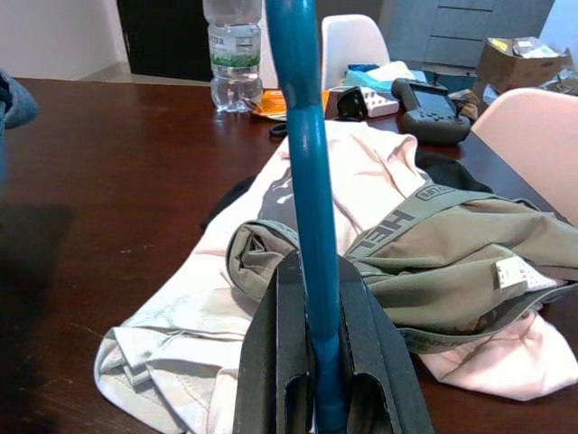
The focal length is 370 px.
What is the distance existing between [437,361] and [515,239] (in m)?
0.092

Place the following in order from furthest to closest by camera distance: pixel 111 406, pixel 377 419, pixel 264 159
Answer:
pixel 264 159
pixel 111 406
pixel 377 419

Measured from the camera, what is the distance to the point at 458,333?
219 millimetres

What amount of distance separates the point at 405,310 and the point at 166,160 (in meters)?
0.348

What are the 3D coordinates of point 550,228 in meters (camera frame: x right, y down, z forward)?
(0.170, 0.011, 0.237)

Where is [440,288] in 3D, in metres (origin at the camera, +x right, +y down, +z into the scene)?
(0.088, 0.045, 0.213)

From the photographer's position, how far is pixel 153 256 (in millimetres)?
314

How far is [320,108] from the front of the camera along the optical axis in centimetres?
6.2

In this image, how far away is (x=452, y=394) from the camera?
225mm

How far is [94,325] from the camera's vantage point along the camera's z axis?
0.253 metres

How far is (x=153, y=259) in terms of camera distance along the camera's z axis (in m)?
0.311

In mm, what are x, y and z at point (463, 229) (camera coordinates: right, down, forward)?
(113, 11, 238)

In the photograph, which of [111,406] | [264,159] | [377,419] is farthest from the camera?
[264,159]

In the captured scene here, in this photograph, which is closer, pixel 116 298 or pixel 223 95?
pixel 116 298

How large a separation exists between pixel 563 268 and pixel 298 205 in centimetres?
23.5

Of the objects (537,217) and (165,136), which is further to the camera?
(165,136)

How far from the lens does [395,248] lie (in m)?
0.249

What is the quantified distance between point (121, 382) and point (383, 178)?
24.8 cm

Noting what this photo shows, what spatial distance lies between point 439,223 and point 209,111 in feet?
1.494

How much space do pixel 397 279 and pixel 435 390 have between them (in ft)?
0.248

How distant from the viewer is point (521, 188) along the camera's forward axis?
1.438ft

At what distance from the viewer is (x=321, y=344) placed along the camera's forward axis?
7.1 centimetres
